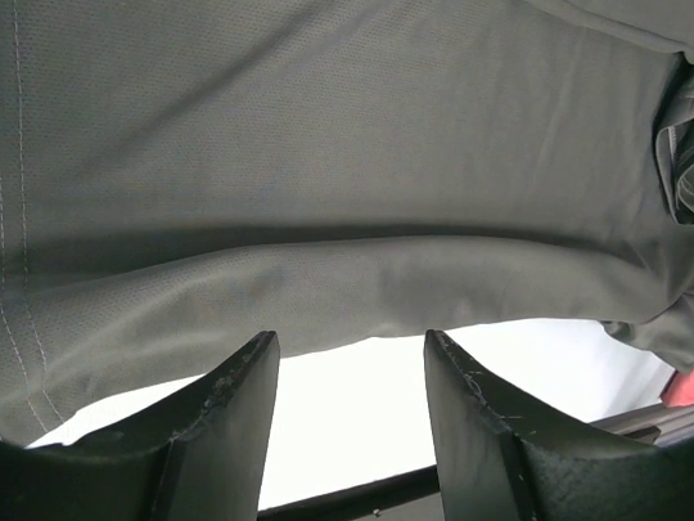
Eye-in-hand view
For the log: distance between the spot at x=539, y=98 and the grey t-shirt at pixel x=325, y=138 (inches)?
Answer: About 4.9 in apart.
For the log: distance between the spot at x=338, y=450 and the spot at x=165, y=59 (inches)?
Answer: About 9.7 in apart.
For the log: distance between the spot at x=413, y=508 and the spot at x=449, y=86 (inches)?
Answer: About 12.9 in apart.
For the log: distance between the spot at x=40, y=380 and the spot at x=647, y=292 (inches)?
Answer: About 14.5 in apart.
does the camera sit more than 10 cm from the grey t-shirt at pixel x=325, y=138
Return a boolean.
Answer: True
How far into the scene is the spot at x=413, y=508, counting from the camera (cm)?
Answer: 39.8 cm.
